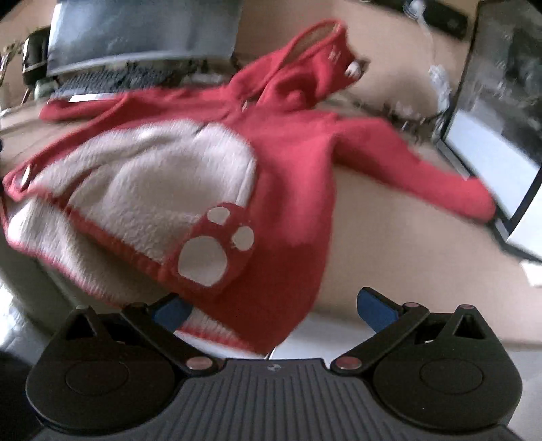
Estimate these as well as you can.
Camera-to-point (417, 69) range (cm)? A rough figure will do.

45 centimeters

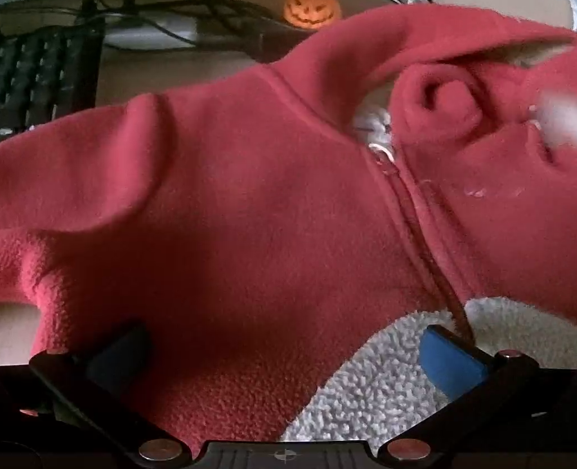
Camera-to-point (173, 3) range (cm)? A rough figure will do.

37 centimeters

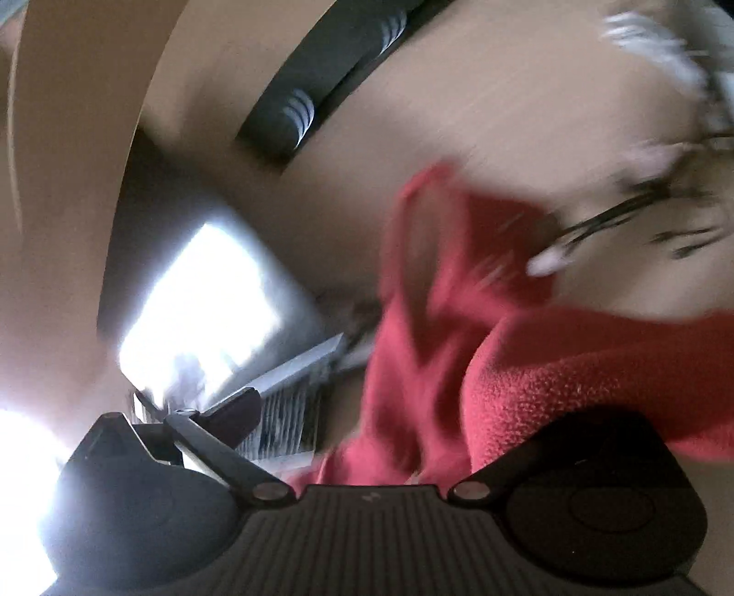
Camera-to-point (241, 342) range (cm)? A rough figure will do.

53 centimeters

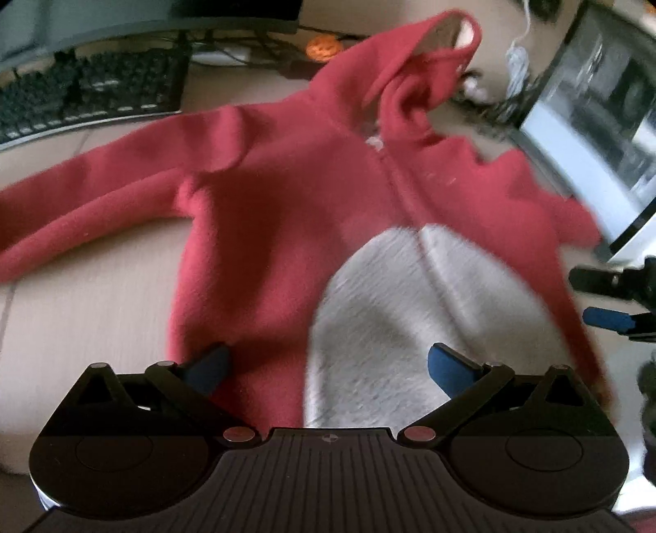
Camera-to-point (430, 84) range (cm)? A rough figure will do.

34 centimeters

